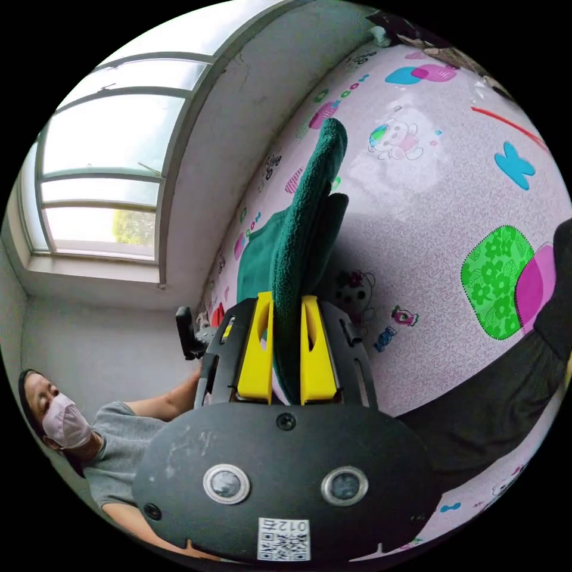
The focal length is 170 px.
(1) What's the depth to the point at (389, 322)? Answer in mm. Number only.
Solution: 227
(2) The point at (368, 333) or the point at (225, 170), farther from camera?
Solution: point at (225, 170)
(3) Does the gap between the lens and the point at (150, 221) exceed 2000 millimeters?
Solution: No.
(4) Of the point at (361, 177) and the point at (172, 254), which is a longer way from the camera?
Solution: point at (172, 254)
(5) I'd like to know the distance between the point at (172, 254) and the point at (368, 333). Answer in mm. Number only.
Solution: 1324
